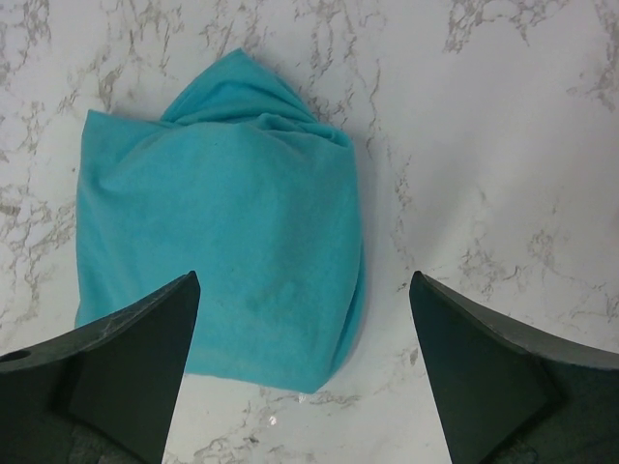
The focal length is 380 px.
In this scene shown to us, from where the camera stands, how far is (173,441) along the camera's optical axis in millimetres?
319

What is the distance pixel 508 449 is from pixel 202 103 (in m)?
0.260

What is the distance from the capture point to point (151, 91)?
11.46 inches

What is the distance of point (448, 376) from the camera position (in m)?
0.112

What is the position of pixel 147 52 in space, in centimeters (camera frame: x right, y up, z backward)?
(-12.3, 13.9, -28.8)

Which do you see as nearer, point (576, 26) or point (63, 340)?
point (63, 340)

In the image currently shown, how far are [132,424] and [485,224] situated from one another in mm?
252

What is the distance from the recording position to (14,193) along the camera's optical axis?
314 millimetres

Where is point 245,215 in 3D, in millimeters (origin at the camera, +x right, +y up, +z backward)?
(-38, 11, -228)

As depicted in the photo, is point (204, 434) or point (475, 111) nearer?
point (475, 111)

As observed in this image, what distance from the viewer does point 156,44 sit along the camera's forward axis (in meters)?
0.287

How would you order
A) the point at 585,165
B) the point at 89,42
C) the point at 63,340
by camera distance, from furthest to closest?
1. the point at 89,42
2. the point at 585,165
3. the point at 63,340

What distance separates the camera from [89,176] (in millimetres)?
263

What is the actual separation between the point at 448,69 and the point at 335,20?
0.088 meters

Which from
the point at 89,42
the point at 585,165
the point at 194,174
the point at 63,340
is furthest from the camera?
the point at 89,42

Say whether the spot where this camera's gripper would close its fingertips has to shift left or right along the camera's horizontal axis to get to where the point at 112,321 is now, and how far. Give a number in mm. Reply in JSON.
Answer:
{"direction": "left", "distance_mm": 49}

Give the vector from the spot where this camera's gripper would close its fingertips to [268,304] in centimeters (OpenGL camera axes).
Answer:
(-2.4, -2.7, -10.3)

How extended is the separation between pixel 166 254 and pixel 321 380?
14.1cm

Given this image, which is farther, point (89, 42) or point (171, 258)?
point (89, 42)

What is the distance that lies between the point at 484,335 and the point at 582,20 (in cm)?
27.3

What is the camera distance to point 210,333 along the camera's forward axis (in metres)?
0.267

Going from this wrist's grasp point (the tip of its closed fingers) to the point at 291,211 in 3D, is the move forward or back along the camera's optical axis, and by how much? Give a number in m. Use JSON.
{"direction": "forward", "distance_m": 0.078}

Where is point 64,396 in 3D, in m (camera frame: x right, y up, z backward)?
(-0.045, -0.030, -0.069)

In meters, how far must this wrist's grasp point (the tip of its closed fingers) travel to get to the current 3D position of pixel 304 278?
0.101

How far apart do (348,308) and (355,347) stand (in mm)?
36

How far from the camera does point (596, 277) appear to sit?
0.872 ft

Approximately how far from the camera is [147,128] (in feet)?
0.876
